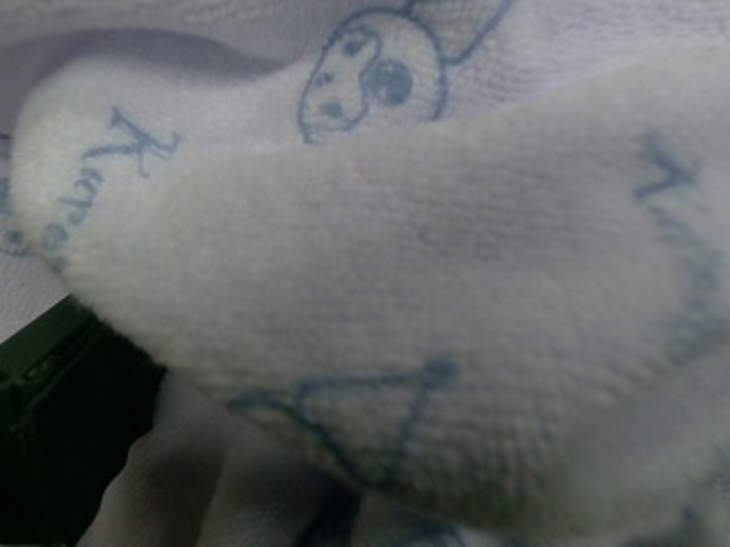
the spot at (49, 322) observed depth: 7.0cm
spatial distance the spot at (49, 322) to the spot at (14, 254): 3.4cm
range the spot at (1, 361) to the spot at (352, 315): 4.6cm
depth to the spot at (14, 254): 9.3cm
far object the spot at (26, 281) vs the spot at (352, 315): The spot at (26, 281)
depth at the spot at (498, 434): 4.9cm
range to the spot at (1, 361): 6.2cm
